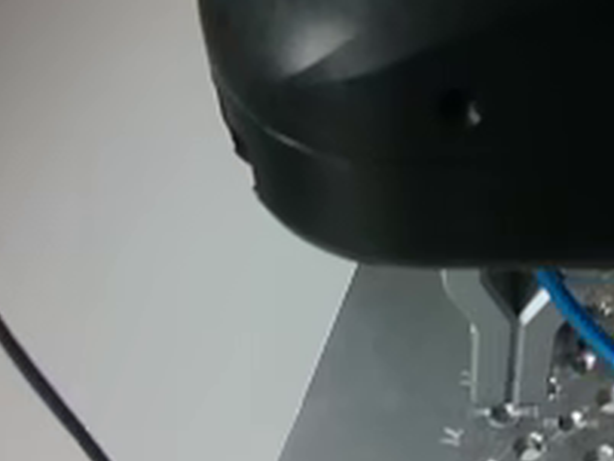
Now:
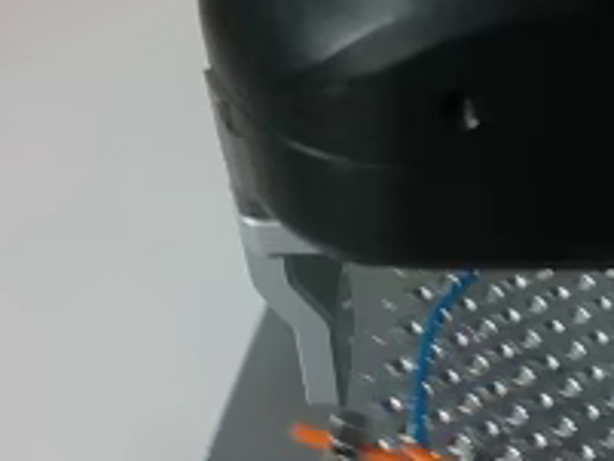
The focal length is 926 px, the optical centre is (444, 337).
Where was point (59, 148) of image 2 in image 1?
out of view
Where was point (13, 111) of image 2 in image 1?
out of view
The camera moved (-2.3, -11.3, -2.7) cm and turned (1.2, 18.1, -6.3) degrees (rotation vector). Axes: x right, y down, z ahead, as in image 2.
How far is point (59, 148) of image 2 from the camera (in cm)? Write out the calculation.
Same point in image 1: out of view, so can't triangulate
Depth ~ 43.0 cm
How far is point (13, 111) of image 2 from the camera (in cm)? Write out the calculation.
Same point in image 1: out of view, so can't triangulate
Depth ~ 44.0 cm
